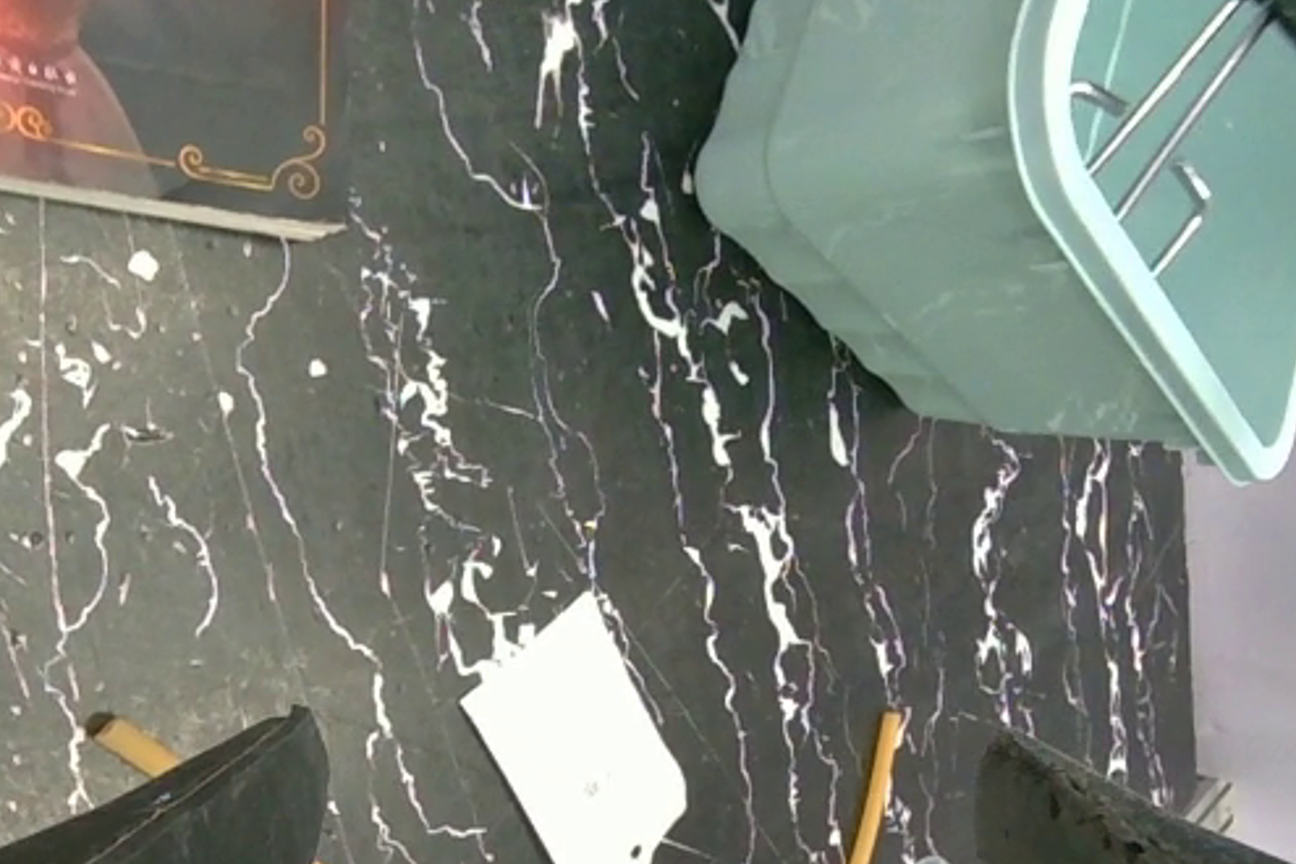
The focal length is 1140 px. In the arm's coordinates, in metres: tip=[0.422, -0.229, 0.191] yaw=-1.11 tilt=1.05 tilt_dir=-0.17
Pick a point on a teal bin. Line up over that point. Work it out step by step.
Teal bin: pixel (1027, 153)
Where the gripper would land: (131, 616)
Error right in the image ≈ 0.159 m
Error up in the image ≈ 0.112 m
Image right, in the arm's axes = (cos(yaw), sin(yaw)) = (cos(-1.11), sin(-1.11)) = (0.445, -0.896)
Image up, in the arm's axes = (-sin(yaw), cos(yaw)) = (0.896, 0.445)
Move = error right × image right + error up × image up = 0.159 × (0.445, -0.896) + 0.112 × (0.896, 0.445) = (0.171, -0.093) m
New position = tip + move = (0.422, -0.229) + (0.171, -0.093) = (0.593, -0.322) m
Length of the move = √(0.171² + (-0.093)²) = 0.195 m
Lined up before the move (within 0.02 m)? 0.195 ≥ 0.02, so no
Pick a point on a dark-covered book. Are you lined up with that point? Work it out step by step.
Dark-covered book: pixel (103, 79)
Where the gripper would land: (131, 616)
Error right in the image ≈ -0.007 m
Error up in the image ≈ 0.118 m
Image right, in the arm's axes = (cos(yaw), sin(yaw)) = (cos(-1.11), sin(-1.11)) = (0.445, -0.896)
Image up, in the arm's axes = (-sin(yaw), cos(yaw)) = (0.896, 0.445)
Move = error right × image right + error up × image up = -0.007 × (0.445, -0.896) + 0.118 × (0.896, 0.445) = (0.103, 0.059) m
New position = tip + move = (0.422, -0.229) + (0.103, 0.059) = (0.525, -0.170) m
Length of the move = √(0.103² + 0.059²) = 0.119 m
Lined up (within 0.02 m)? 0.119 ≥ 0.02, so no
